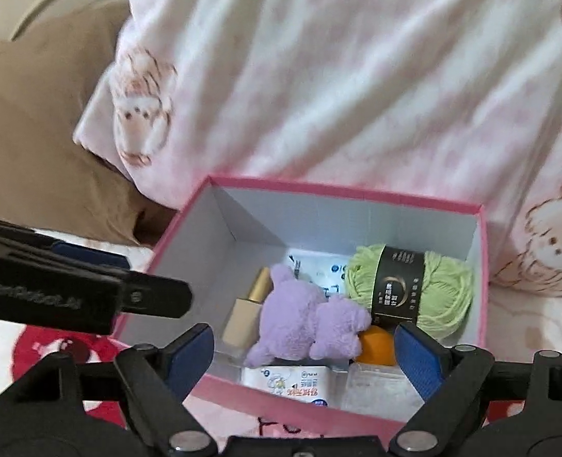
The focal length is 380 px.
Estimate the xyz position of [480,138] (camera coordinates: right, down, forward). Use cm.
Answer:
(17.6, -8.2, 30.1)

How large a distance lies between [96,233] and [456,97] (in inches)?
18.65

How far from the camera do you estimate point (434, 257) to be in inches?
12.69

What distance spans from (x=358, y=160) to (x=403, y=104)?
0.072 m

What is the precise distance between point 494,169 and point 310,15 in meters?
0.214

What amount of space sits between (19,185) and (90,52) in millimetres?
267

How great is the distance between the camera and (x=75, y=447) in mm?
50

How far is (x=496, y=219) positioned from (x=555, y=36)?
0.181 m

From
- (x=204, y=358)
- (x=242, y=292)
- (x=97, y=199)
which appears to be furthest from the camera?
(x=97, y=199)

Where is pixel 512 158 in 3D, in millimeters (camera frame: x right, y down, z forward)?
(204, -65, 292)

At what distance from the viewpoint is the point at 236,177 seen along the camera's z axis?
1.270ft

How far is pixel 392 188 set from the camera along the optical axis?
36.3 cm

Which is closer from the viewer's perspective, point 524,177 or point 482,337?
point 482,337

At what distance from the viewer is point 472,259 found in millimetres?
318

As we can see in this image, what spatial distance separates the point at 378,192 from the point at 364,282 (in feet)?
0.271

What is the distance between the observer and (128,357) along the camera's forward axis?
87 millimetres

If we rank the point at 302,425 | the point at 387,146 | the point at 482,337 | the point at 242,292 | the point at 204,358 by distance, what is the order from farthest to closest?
the point at 242,292 → the point at 387,146 → the point at 302,425 → the point at 482,337 → the point at 204,358

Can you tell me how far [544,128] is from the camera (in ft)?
0.883

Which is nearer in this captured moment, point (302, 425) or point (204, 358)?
point (204, 358)

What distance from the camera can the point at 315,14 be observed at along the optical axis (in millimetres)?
301

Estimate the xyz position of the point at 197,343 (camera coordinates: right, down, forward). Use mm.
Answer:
(-26, 35, 113)

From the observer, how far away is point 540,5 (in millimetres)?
222

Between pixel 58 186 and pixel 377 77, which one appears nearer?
pixel 377 77
